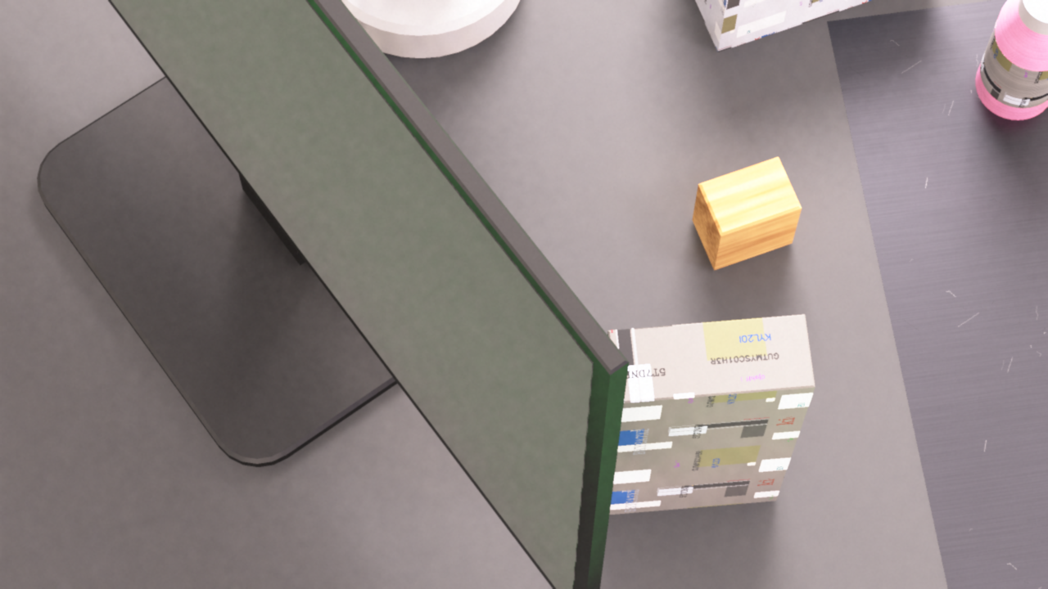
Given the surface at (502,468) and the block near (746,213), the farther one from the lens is the block near (746,213).
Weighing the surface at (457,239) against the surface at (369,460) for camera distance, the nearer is the surface at (457,239).
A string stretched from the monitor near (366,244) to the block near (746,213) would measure 0.286 m.
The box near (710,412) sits 1.130 m from the camera.
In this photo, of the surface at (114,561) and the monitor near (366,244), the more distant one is the surface at (114,561).
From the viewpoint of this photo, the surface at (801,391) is 1.113 m away.
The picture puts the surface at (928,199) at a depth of 1.338 m.
